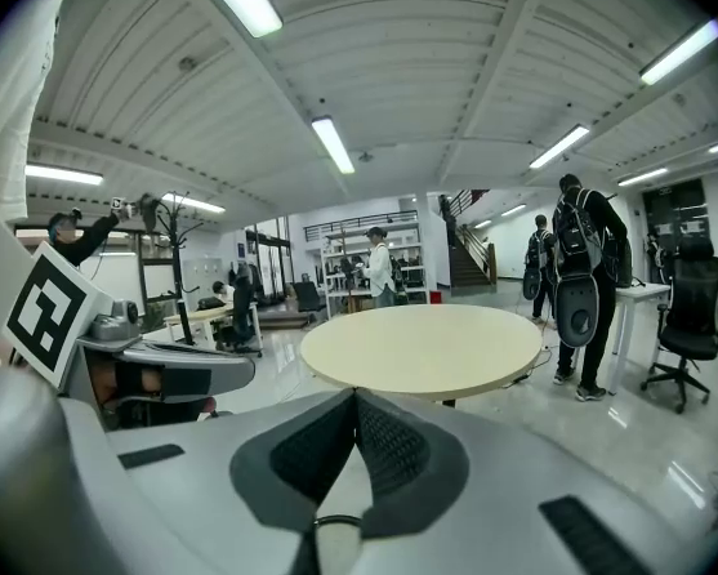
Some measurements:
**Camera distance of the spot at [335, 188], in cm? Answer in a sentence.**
Measured from the camera, the spot at [335, 188] is 397 cm away.

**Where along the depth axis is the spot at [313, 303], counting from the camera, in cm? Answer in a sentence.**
The spot at [313, 303] lies at roughly 368 cm from the camera.

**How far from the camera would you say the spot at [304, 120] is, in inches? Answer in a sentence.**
The spot at [304, 120] lies at roughly 68 in from the camera.

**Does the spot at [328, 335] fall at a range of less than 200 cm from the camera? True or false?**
True

